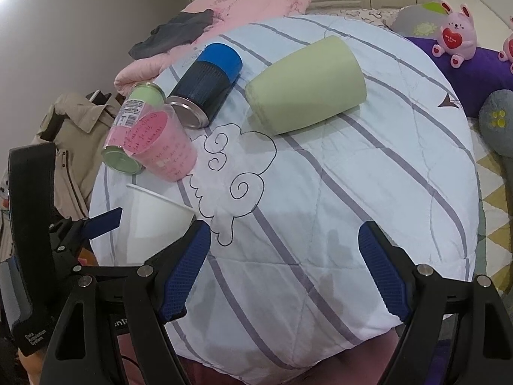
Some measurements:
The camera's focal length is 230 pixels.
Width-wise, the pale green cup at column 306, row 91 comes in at 7.1 cm.
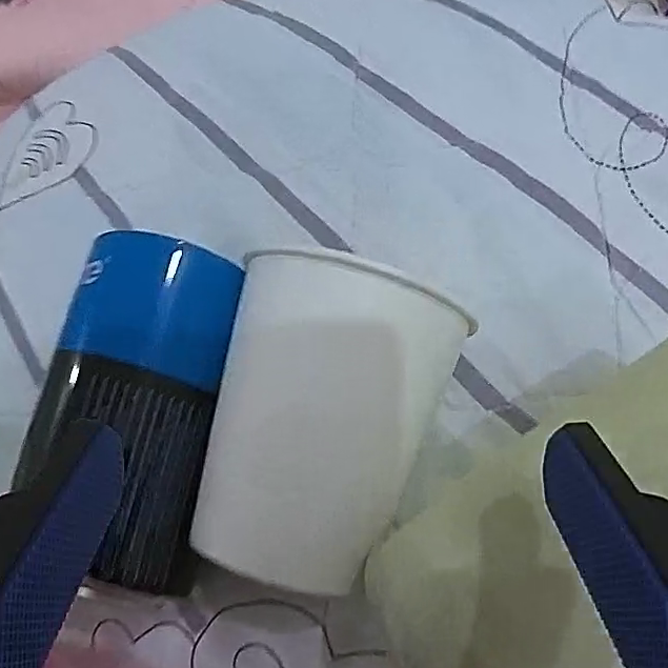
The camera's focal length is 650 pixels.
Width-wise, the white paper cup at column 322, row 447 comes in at 5.7 cm.
